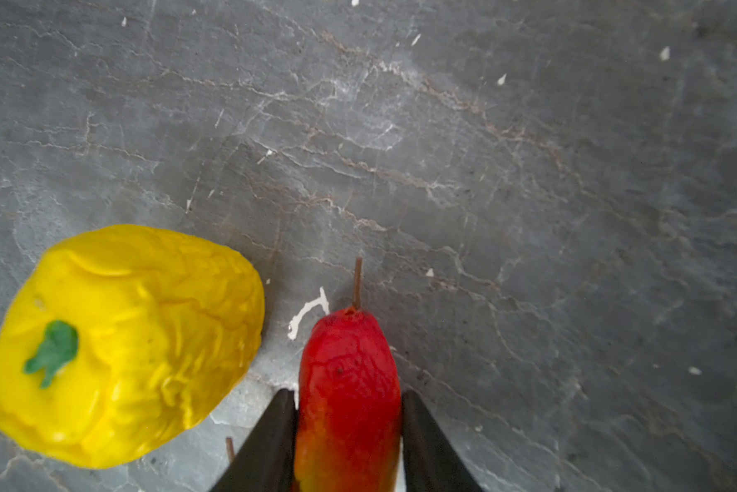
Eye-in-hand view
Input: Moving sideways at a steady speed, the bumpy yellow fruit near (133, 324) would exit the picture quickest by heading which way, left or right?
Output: left
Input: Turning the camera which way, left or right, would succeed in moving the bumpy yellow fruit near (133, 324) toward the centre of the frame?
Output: left
